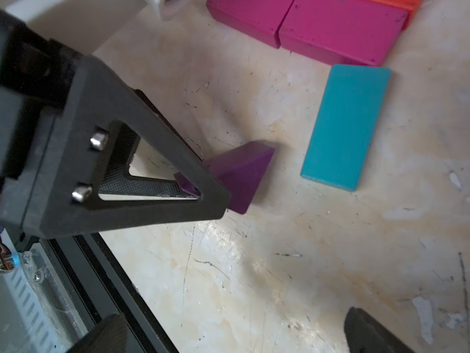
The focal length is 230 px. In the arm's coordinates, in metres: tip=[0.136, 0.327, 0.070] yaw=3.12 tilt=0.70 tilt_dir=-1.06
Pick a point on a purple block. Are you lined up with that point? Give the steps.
Purple block: at (239, 167)
Where the gripper would land if it went straight down: (270, 288)
Gap right in the image ≈ -0.007 m
Gap up in the image ≈ 0.068 m
Image right, in the arm's axes = (cos(yaw), sin(yaw)) = (cos(3.12), sin(3.12)) = (-1.000, 0.022)
Image up, in the arm's axes = (-sin(yaw), cos(yaw)) = (-0.022, -1.000)
Move = gap right × image right + gap up × image up = -0.007 × (-1.000, 0.022) + 0.068 × (-0.022, -1.000) = (0.006, -0.068) m
New position = tip + move = (0.136, 0.327) + (0.006, -0.068) = (0.142, 0.259) m
Distance to move = √(0.006² + (-0.068)²) = 0.068 m
Lined up (within 0.02 m)? 0.068 ≥ 0.02, so no
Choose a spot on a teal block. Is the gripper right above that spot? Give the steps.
Teal block: at (357, 85)
Where the gripper would land if it went straight down: (270, 288)
Gap right in the image ≈ 0.055 m
Gap up in the image ≈ 0.107 m
Image right, in the arm's axes = (cos(yaw), sin(yaw)) = (cos(3.12), sin(3.12)) = (-1.000, 0.022)
Image up, in the arm's axes = (-sin(yaw), cos(yaw)) = (-0.022, -1.000)
Move = gap right × image right + gap up × image up = 0.055 × (-1.000, 0.022) + 0.107 × (-0.022, -1.000) = (-0.057, -0.106) m
New position = tip + move = (0.136, 0.327) + (-0.057, -0.106) = (0.079, 0.221) m
Distance to move = √((-0.057)² + (-0.106)²) = 0.120 m
Lined up (within 0.02 m)? 0.120 ≥ 0.02, so no
